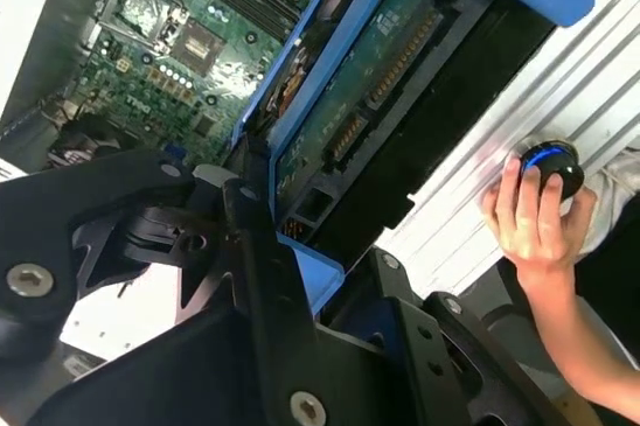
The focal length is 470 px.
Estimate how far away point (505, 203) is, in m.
0.500
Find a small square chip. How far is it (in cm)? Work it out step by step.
Location: (197, 48)
Opposite edges: (179, 36), (215, 59)
Size in pixels = sqrt((215 - 179)^2 + (59 - 36)^2) = 43 px
True size: about 4.0 cm
Depth = focal length * true size / size in pixels = 470 * 4.0 / 43 = 43.7 cm
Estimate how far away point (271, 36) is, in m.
0.437
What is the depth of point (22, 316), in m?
0.062
